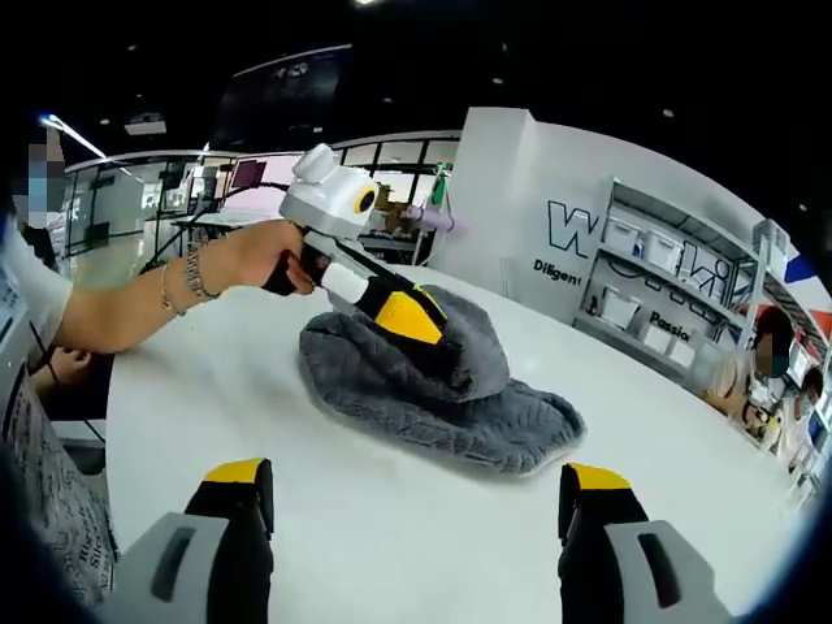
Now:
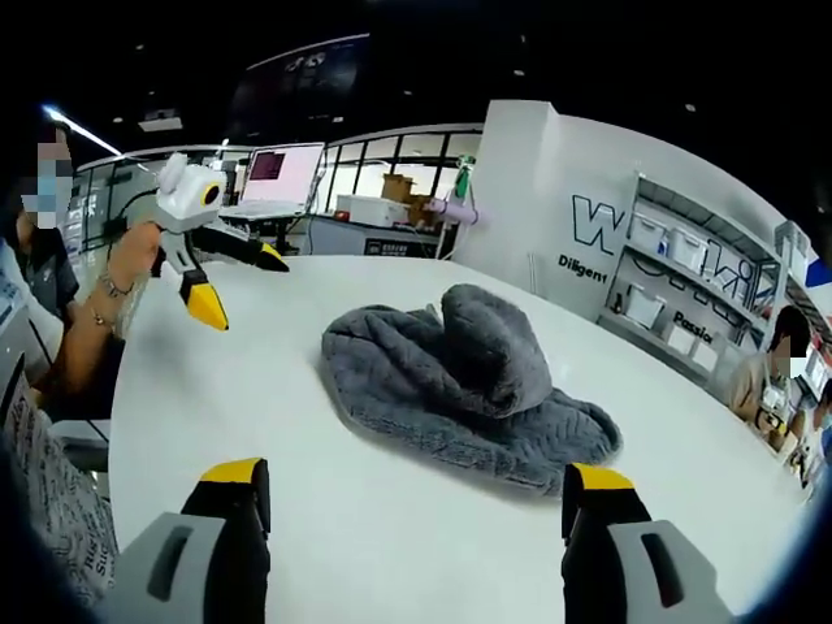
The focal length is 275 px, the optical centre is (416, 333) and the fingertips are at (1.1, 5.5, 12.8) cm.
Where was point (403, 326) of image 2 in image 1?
[372, 323]
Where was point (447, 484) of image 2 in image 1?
[414, 463]
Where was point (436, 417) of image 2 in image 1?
[402, 404]
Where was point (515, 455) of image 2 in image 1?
[473, 435]
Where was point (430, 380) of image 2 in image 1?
[396, 370]
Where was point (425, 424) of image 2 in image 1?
[391, 408]
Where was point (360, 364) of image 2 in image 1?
[334, 358]
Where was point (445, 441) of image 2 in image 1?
[408, 422]
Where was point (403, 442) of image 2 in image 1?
[371, 424]
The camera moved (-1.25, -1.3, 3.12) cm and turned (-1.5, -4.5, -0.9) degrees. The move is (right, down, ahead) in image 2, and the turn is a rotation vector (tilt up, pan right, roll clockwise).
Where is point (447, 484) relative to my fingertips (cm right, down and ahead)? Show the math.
Same point in image 1: (414, 463)
Lens distortion: too large to triangulate
Depth by eye ≈ 19.6 cm
Right of the camera ≈ 2.5 cm
Down from the camera ≈ 12.1 cm
Offset = (right, down, depth) − fingertips = (2.5, 12.1, 19.6) − (1.1, 5.5, 12.8) = (1.4, 6.6, 6.8) cm
Between the fingers? no
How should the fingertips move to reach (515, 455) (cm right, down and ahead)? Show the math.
Same point in image 1: (473, 435)
Lens distortion: too large to triangulate
Depth by eye ≈ 20.9 cm
Right of the camera ≈ 8.5 cm
Down from the camera ≈ 10.5 cm
Offset = (right, down, depth) − fingertips = (8.5, 10.5, 20.9) − (1.1, 5.5, 12.8) = (7.4, 5.0, 8.1) cm
Between the fingers? no
